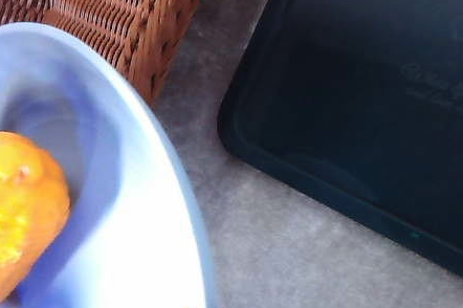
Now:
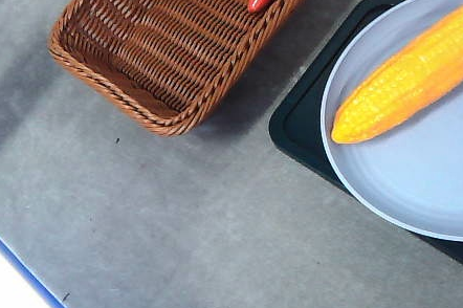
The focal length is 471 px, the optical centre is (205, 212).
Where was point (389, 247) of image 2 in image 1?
[415, 300]
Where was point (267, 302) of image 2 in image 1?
out of view
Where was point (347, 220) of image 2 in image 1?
[345, 259]
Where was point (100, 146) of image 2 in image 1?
hidden
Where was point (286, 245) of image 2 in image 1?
[266, 303]
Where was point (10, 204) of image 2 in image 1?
out of view
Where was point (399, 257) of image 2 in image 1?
out of view
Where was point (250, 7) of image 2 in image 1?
out of view
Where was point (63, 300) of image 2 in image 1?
out of view
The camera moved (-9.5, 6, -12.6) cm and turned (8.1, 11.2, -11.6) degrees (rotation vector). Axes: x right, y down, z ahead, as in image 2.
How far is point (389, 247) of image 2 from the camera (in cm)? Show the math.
In image 1: (415, 300)
Lens distortion: small
With the camera's turn undone = (415, 300) rotated by (-8.1, -11.2, 11.6) degrees = (291, 394)
Shift in y = 394 - 247 = 147 px
Pixels from centre = 394 - 212 = 182 px
Depth = (focal length * move down - pixels from centre * move ahead) / shift = (471 * 6 - 182 * (-12.6)) / 147 = (2826 - (-2293.2)) / 147 = 5119.2 / 147 = 34.8 cm
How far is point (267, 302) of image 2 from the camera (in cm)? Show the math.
In image 1: out of view, so can't triangulate
Depth by eye ~ 36.7 cm
